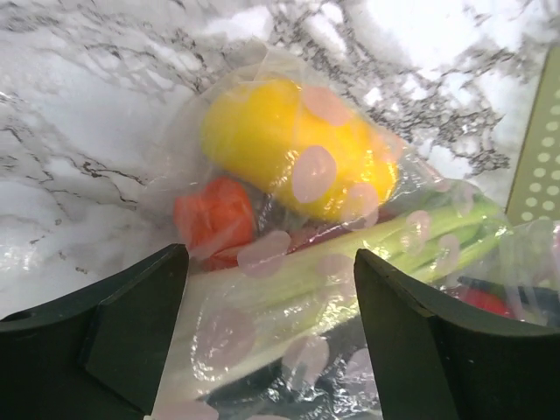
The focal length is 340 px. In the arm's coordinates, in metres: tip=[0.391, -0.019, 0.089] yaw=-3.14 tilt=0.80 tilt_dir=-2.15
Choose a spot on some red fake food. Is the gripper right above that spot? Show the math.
Red fake food: pixel (213, 219)
Where the gripper would land: (263, 254)
Gap right in the image ≈ -0.016 m
Gap up in the image ≈ 0.015 m
Image right, in the arm's axes = (cos(yaw), sin(yaw)) = (cos(-3.14), sin(-3.14)) = (-1.000, -0.002)
Image up, in the arm's axes = (-sin(yaw), cos(yaw)) = (0.002, -1.000)
Move = gap right × image right + gap up × image up = -0.016 × (-1.000, -0.002) + 0.015 × (0.002, -1.000) = (0.016, -0.015) m
Target = tip + move = (0.391, -0.019) + (0.016, -0.015) = (0.407, -0.034) m
Length of the move = √(0.016² + (-0.015)²) = 0.022 m
Lined up (within 0.02 m)? 0.022 ≥ 0.02, so no
